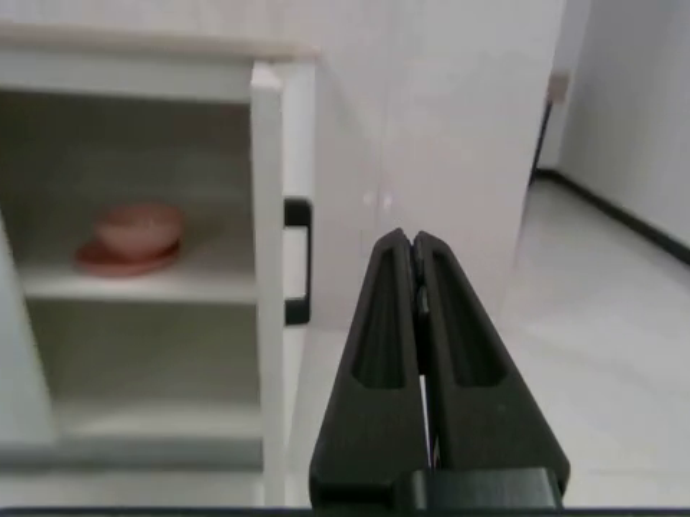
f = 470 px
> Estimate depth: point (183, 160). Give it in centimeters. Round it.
around 110cm
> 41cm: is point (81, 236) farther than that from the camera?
yes
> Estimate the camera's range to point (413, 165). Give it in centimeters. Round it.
around 123cm
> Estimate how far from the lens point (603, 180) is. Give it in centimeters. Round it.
around 225cm
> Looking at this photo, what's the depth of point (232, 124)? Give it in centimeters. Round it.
around 106cm
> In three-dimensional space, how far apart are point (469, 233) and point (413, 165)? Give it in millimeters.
around 261mm
